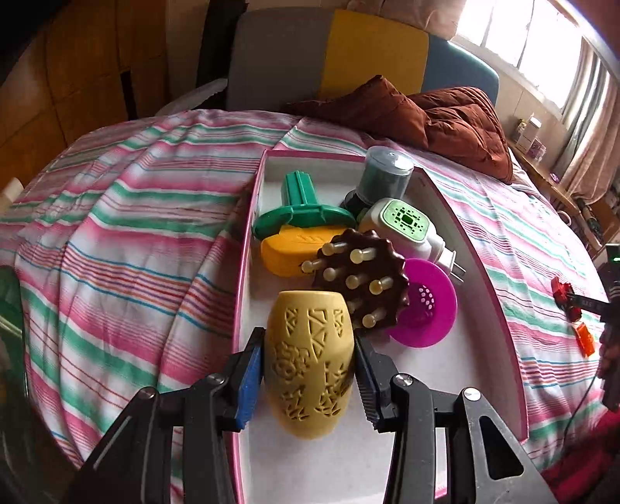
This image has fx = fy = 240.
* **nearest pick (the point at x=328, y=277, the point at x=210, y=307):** the point at x=328, y=277
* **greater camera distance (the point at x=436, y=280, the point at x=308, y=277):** the point at x=308, y=277
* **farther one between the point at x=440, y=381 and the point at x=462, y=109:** the point at x=462, y=109
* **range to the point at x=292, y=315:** 3.9 inches
